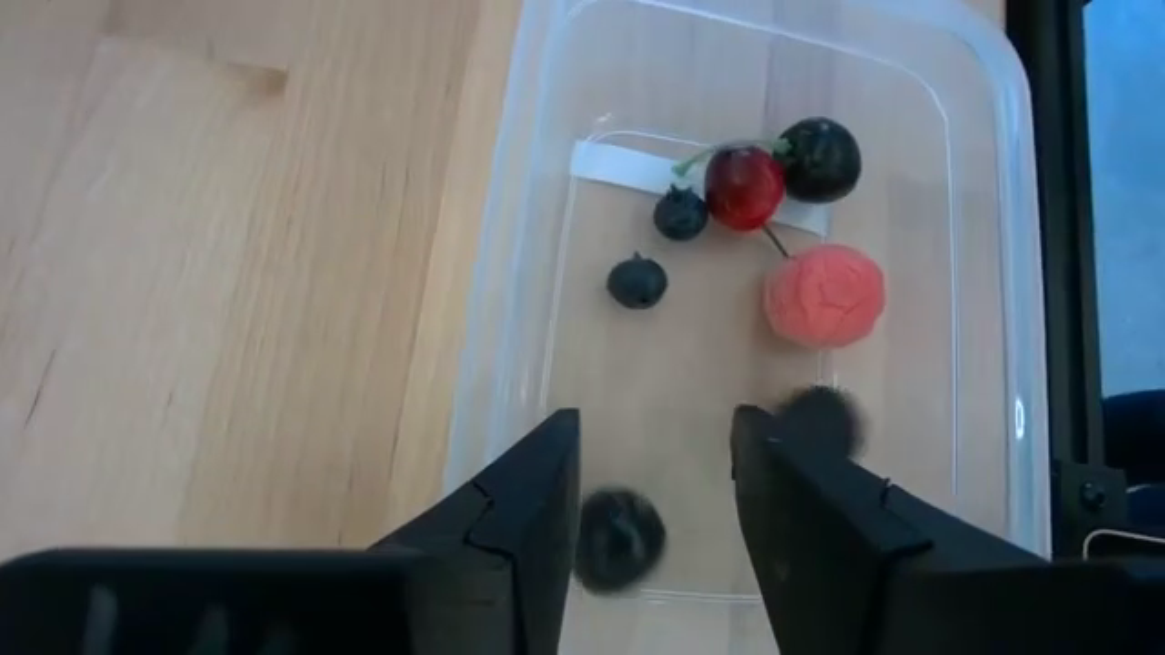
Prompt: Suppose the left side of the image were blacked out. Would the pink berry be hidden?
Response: no

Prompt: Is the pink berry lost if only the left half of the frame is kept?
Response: yes

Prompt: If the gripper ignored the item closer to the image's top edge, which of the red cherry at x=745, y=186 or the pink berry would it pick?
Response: the pink berry

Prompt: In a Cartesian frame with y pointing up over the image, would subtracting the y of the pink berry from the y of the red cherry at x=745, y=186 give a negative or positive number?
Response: positive

